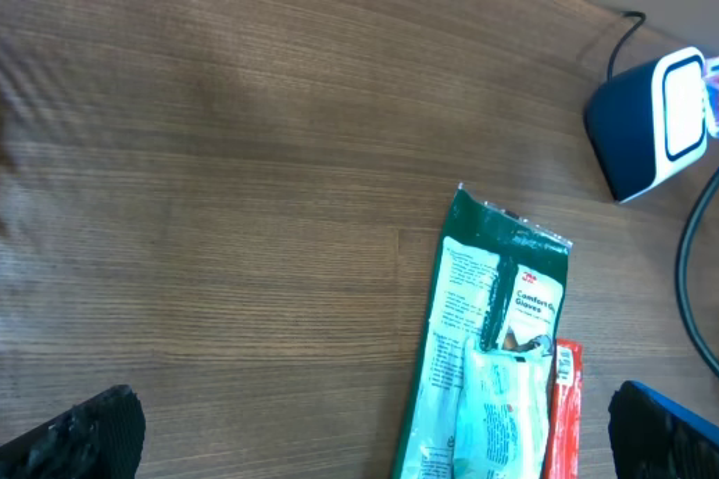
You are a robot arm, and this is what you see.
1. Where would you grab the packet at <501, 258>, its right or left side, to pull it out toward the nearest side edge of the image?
Right.
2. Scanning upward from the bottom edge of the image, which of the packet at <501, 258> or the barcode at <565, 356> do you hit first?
The barcode.
